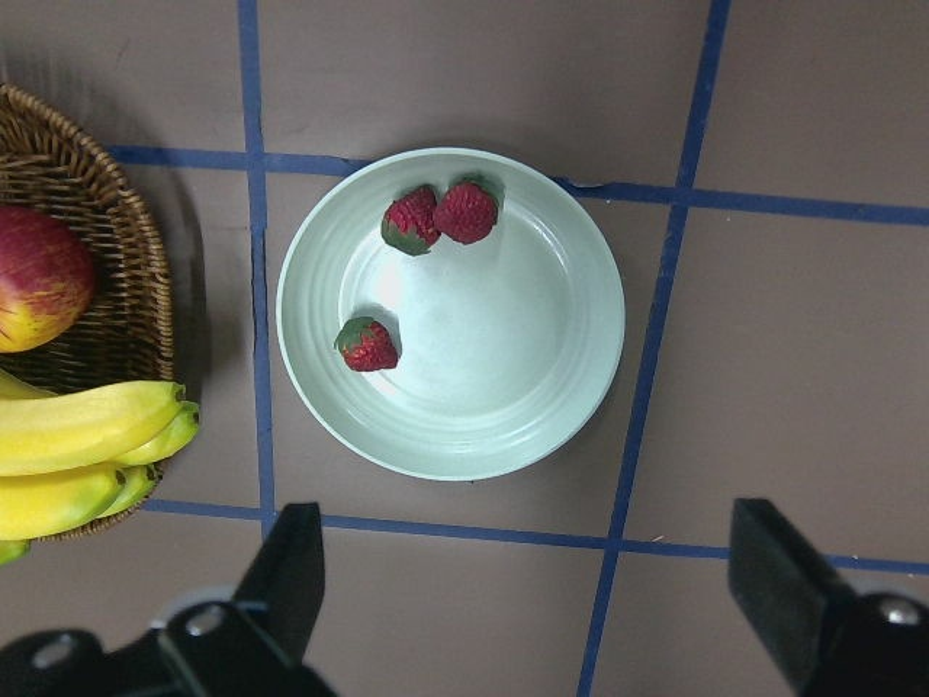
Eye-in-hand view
1. find the forward offset of the plate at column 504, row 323 from the fingertips along the tool axis
(in mm) A rough figure will do.
248
2. Going 280 mm along the direction the fingers point: short of the small red strawberry at column 363, row 341 still?
Nope
3. The small red strawberry at column 363, row 341 left of the gripper?
Yep
4. how much do i slide the jaws over and up or down so they're lined up on the plate
(in mm) A rough figure will do.
left by 0, up by 2
